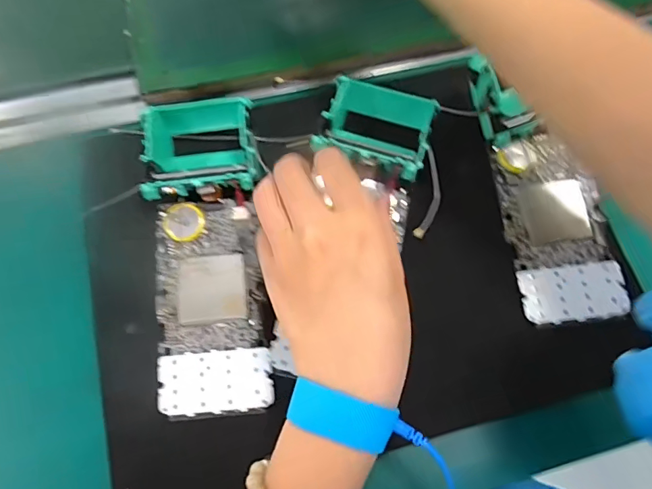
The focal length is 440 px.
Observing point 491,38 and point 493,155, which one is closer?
point 491,38

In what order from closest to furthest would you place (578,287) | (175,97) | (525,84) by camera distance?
(525,84) < (578,287) < (175,97)

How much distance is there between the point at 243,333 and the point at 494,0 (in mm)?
227

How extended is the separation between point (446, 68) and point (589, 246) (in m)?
0.158

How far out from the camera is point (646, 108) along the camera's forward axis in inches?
7.77

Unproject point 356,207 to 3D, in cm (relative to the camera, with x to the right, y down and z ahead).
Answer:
(1.4, -1.7, 21.1)

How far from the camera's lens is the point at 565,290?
0.943ft

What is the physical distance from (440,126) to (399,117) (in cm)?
3.6

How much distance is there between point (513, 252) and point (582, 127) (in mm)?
96

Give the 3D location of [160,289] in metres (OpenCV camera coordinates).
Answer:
(-0.101, 0.027, 0.272)

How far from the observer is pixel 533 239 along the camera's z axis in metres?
0.295

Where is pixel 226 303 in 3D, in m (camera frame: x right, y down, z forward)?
(-0.060, 0.036, 0.269)

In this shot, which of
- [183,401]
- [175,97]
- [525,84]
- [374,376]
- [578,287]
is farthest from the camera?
[175,97]

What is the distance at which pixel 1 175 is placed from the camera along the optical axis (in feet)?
3.554

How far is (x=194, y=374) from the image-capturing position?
26.4 cm

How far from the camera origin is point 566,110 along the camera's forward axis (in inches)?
8.89

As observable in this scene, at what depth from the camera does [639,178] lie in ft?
0.693

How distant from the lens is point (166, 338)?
26.6 centimetres

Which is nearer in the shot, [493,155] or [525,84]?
[525,84]

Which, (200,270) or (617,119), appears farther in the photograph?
(200,270)

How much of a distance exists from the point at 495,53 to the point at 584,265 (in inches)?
5.87

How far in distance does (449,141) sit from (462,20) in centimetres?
9.3

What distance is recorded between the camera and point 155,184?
27.2 centimetres
